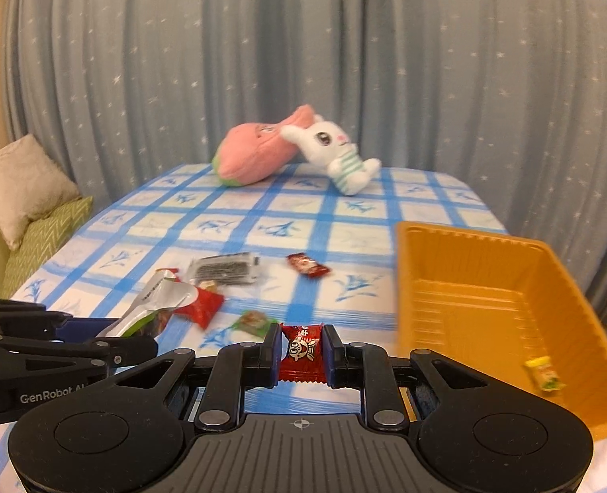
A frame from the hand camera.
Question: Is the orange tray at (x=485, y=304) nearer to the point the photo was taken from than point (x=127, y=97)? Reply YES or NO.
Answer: YES.

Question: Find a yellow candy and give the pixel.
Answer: (x=543, y=373)

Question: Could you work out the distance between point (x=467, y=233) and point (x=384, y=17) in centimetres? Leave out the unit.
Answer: 61

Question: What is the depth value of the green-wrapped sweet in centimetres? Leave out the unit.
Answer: 27

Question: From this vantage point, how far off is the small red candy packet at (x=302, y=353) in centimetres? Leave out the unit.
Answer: 13

